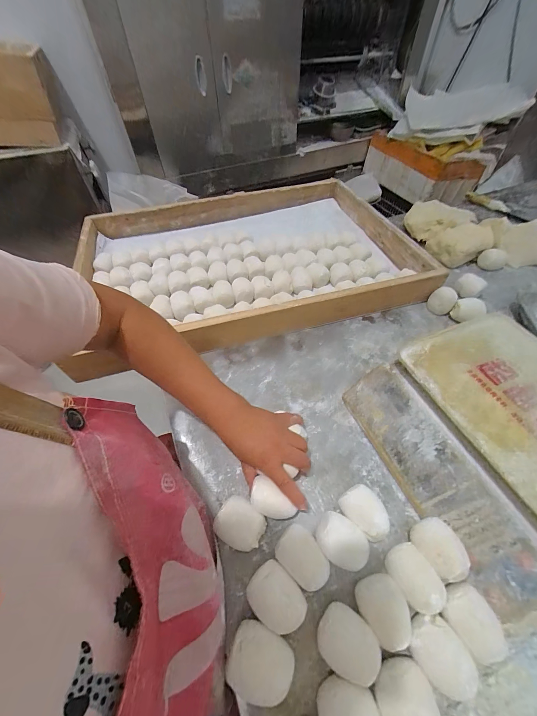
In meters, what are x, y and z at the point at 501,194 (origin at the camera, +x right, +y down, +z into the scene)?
(0.875, -0.614, 1.019)

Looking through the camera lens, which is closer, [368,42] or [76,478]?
[76,478]

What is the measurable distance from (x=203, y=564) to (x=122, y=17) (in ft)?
5.778

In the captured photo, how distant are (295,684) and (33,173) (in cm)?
160.8

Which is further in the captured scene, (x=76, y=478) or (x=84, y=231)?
(x=84, y=231)

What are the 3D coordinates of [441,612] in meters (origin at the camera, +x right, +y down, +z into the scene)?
(0.190, 0.281, 0.299)

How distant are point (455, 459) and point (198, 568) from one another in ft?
1.099

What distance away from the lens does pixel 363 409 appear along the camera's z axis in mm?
453

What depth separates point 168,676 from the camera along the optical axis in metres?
0.225

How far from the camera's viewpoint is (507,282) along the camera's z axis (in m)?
0.699

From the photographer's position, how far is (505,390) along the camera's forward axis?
38.9 centimetres

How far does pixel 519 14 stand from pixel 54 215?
265.0 centimetres

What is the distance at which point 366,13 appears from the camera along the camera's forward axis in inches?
44.30

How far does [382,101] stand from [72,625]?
2459 mm

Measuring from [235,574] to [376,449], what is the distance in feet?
0.865

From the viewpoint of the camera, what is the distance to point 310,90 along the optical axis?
1.339 m

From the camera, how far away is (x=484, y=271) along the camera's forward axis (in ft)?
2.372

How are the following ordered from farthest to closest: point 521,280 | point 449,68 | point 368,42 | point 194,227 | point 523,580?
point 449,68 → point 368,42 → point 194,227 → point 521,280 → point 523,580

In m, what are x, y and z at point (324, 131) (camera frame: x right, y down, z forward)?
(0.308, -1.239, 1.484)

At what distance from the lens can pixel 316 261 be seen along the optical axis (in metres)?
0.676

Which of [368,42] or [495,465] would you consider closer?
[495,465]

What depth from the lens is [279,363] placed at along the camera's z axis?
21.33 inches

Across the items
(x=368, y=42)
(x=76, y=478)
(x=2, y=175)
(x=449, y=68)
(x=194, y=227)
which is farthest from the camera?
(x=449, y=68)
